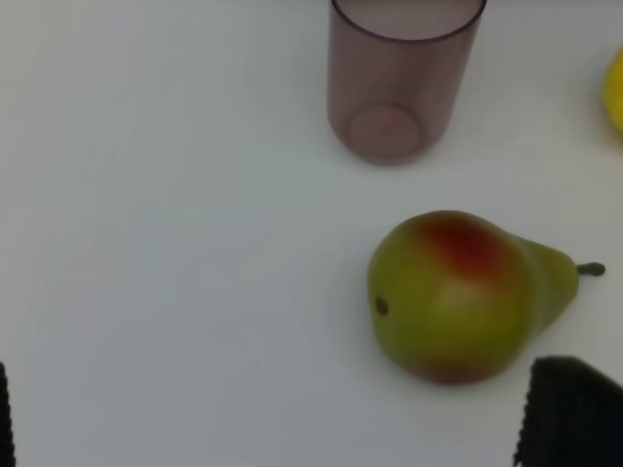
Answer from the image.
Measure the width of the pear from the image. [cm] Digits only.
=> 6.2
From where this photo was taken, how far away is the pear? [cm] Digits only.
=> 27.5
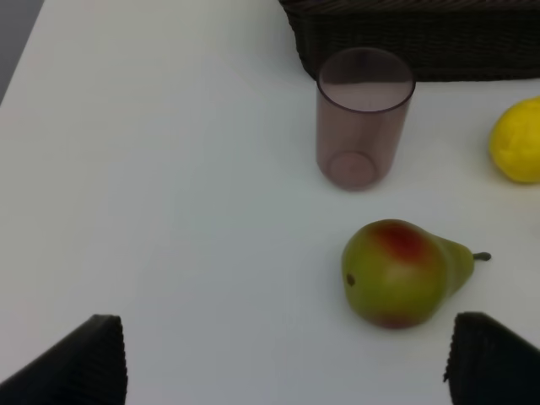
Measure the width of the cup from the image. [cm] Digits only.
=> 5.5
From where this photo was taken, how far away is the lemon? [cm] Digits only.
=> 34.6
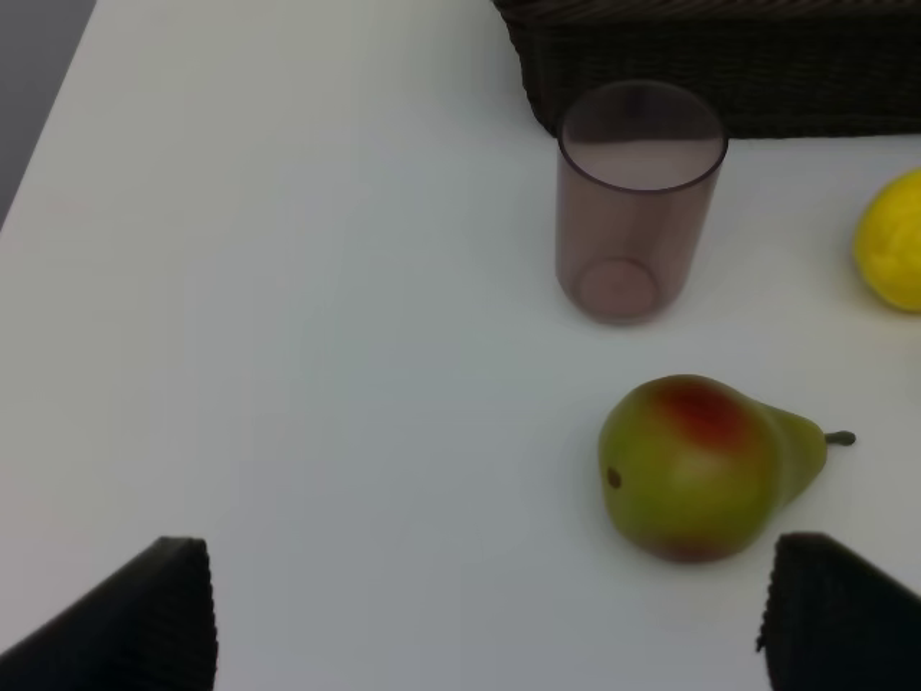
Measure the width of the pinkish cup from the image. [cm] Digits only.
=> 5.6
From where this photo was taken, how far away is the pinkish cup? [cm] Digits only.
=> 29.7
